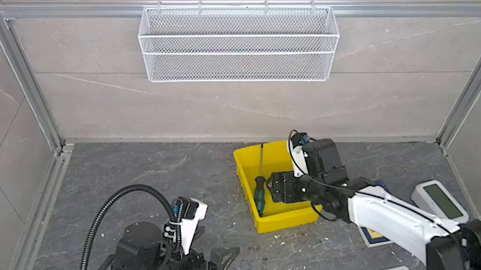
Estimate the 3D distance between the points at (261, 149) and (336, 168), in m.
0.380
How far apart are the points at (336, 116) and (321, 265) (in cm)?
47.3
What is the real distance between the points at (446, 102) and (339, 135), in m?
0.312
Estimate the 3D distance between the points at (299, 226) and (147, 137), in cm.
56.1
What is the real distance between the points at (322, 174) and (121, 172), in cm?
63.6
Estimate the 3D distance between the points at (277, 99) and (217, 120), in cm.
18.8
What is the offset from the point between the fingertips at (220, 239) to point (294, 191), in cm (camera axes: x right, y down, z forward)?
15.6, -8.8, 8.4
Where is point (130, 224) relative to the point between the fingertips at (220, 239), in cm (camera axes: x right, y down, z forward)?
-13.5, -4.6, -15.4
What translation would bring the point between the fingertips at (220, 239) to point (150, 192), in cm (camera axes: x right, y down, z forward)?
-9.9, -9.6, -17.3
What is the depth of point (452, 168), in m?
1.238
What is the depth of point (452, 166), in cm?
124.0
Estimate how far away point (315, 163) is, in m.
0.768
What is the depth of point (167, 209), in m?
0.646
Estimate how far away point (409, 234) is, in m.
0.578
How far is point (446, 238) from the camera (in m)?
0.525
